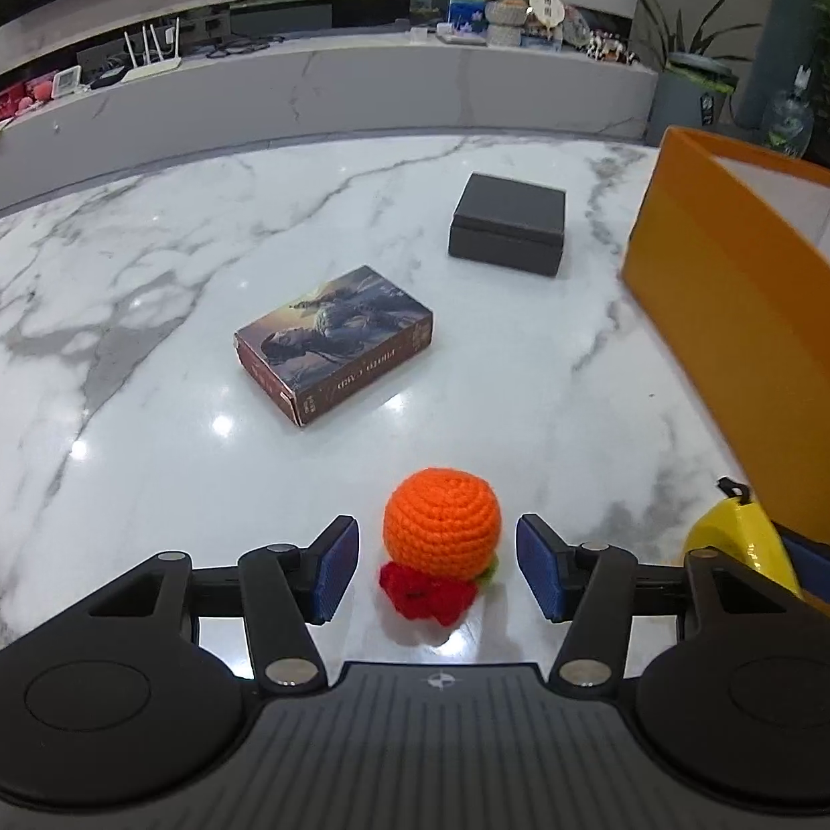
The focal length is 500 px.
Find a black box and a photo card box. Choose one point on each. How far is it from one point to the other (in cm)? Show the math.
Black box: at (510, 224), depth ~ 29.5 cm
Photo card box: at (335, 341), depth ~ 23.2 cm
Offset in the image plane ~ 12.4 cm
Depth offset = 29.5 - 23.2 = 6.3 cm
Distance = sqrt(offset in the image plane**2 + depth offset**2) = sqrt(12.4**2 + 6.3**2) = 13.9 cm
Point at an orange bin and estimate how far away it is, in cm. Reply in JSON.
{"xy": [774, 335], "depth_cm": 19.7}
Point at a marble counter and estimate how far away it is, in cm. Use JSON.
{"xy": [171, 335], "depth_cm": 26.1}
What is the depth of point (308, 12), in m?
1.29
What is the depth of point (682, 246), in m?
0.25
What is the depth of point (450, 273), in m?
0.31
